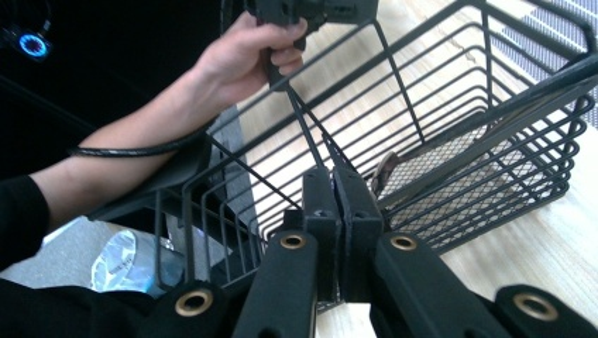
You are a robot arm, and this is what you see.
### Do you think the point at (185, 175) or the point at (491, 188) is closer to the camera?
point at (491, 188)

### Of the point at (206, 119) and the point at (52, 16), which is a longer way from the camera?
point at (52, 16)

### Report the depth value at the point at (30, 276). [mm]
1939

